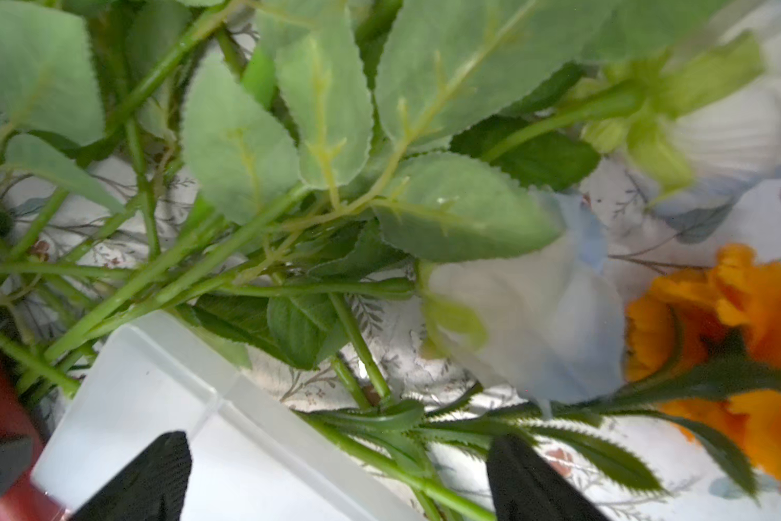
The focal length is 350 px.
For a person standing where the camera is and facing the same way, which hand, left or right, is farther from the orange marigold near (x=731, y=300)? left
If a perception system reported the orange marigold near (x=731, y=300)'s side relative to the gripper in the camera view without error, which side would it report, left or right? right
